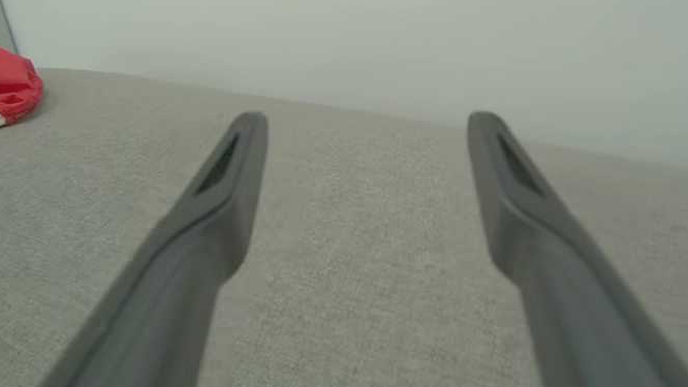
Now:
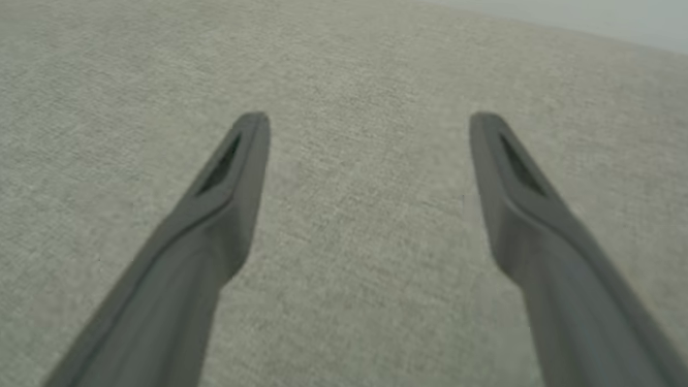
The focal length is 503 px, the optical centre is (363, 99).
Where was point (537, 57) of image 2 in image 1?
[452, 157]
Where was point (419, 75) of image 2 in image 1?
[373, 176]
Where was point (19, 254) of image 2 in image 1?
hidden
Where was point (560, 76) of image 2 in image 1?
[465, 171]
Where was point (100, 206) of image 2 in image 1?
hidden
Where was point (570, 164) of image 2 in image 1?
[467, 230]
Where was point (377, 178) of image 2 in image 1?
[350, 247]
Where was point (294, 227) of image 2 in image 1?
[304, 280]
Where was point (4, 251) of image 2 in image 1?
hidden
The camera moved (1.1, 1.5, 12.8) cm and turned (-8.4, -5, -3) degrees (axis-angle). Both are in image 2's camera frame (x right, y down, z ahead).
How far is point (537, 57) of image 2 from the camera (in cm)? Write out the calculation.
Match in image 1: (452, 157)
Lens distortion: small
Without the rotation = (452, 157) rotated by (8.4, 5, 3) degrees = (496, 89)
Disparity in x = 496 − 537 = -41 px
Pixels from centre = 496 − 363 = 133 px
Depth = (focal length × move right − pixels from centre × move ahead) / disparity = (503 × 1.1 − 133 × 12.8) / (-41) = (553.3 − 1702.4) / (-41) = -1149.1 / (-41) = 28.0 cm
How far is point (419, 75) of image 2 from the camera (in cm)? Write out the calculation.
Match in image 1: (373, 176)
Lens distortion: small
Without the rotation = (373, 176) rotated by (8.4, 5, 3) degrees = (415, 103)
Disparity in y = 103 − 75 = 28 px
Pixels from centre = 103 − 99 = 4 px
Depth = (focal length × move down − pixels from centre × move ahead) / disparity = (503 × 1.5 − 4 × 12.8) / 28 = (754.5 − 51.2) / 28 = 703.3 / 28 = 25.1 cm
